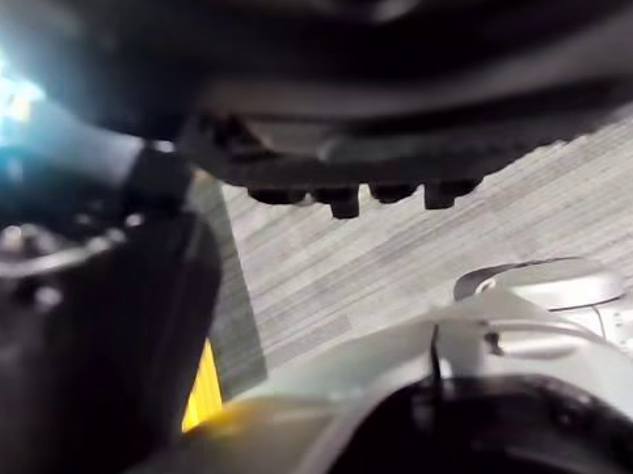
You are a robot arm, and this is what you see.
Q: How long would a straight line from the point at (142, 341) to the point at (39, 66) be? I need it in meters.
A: about 0.033m
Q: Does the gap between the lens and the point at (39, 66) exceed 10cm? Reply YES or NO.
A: NO
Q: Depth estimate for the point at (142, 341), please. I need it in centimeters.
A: about 5.0cm
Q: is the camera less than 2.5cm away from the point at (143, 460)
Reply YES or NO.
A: NO
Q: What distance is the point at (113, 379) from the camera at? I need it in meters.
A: about 0.047m
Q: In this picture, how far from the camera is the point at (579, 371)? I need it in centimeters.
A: about 12.5cm
